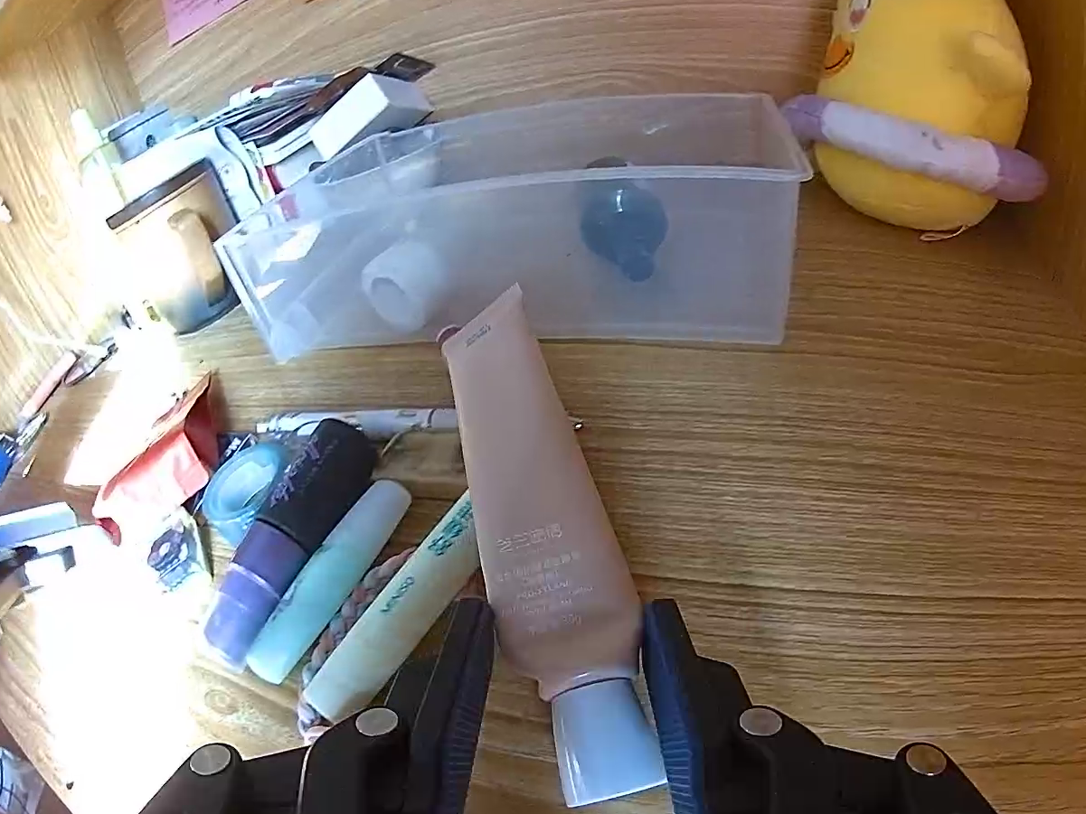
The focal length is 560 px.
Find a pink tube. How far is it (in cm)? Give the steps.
Position in the image: (554, 566)
Edge pixels: (481, 562), (612, 529)
Apparent size = sqrt((612 - 481)^2 + (562 - 529)^2) = 135 px
Real size: about 3.1 cm
Distance = focal length * real size / apparent size = 560 * 3.1 / 135 = 12.9 cm
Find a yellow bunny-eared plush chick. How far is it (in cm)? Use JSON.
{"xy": [946, 77], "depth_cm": 16.2}
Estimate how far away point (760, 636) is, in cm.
13.1
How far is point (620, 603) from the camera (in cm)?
11.7
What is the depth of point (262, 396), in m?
0.254
